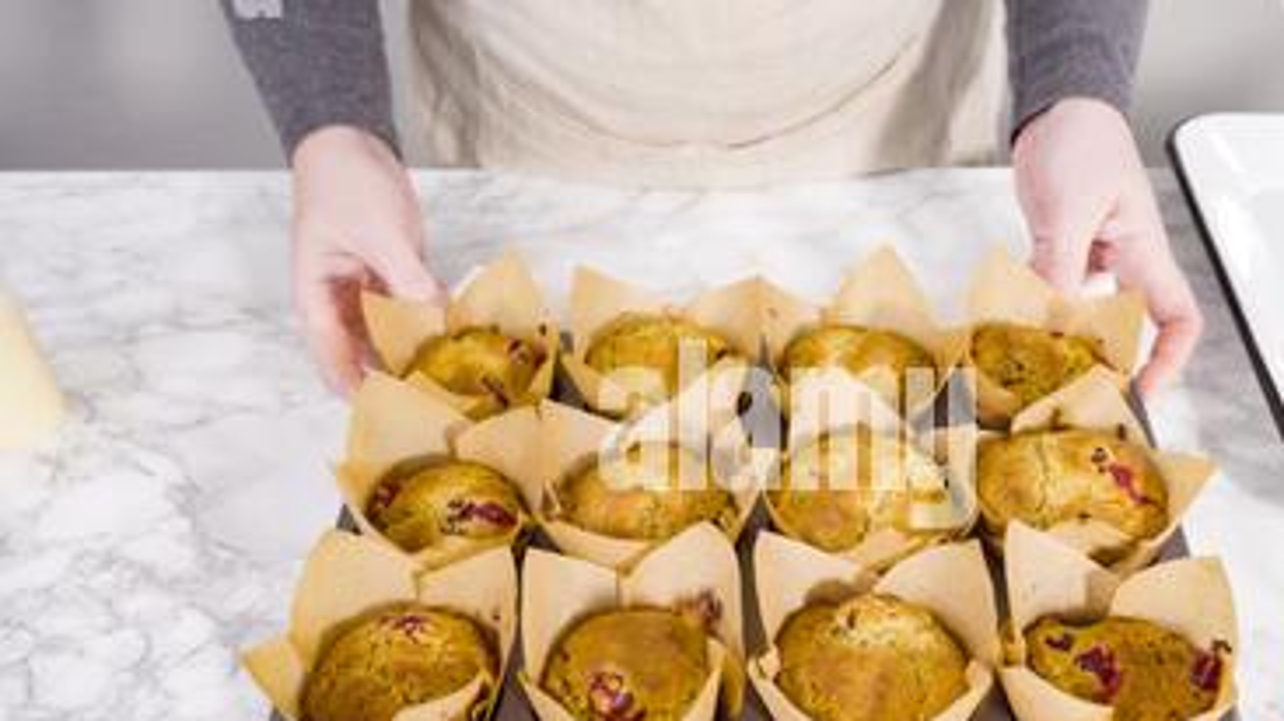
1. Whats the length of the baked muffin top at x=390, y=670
It's 2.9 inches long.
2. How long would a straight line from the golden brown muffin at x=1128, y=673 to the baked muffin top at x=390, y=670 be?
Close to 10.8 inches.
